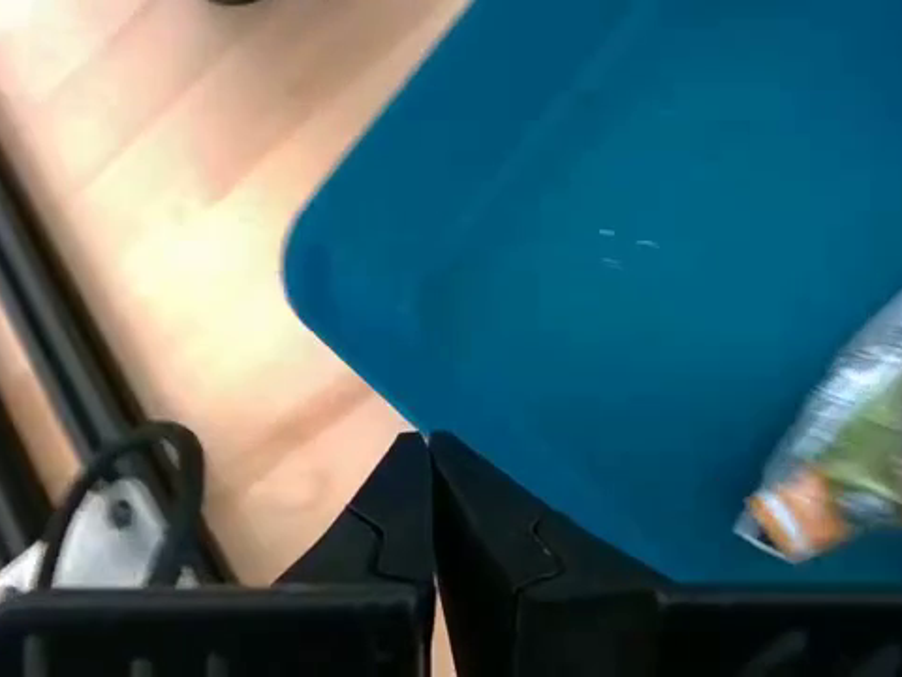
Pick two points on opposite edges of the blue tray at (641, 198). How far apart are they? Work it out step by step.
True size: about 15.9 cm
Edges: (290, 292), (893, 292)
Size in the image = 893 - 290 = 603 px
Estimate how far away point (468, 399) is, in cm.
18.2
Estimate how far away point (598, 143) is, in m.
0.182
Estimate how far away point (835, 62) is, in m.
0.172
